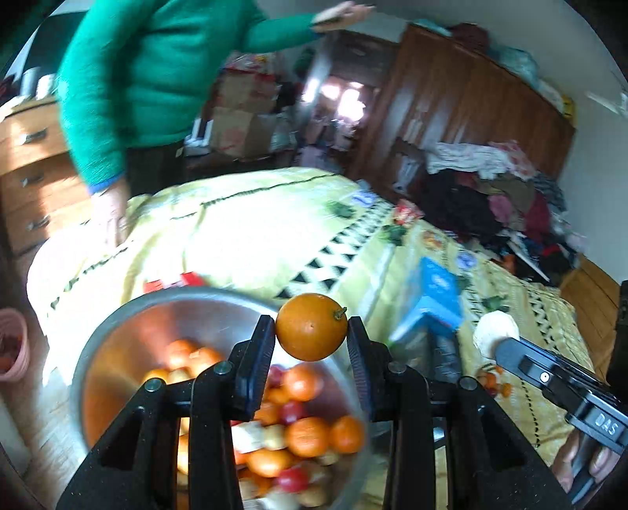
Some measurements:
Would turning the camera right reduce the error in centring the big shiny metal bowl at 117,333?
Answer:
no
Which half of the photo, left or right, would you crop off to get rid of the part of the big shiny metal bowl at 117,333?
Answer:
left
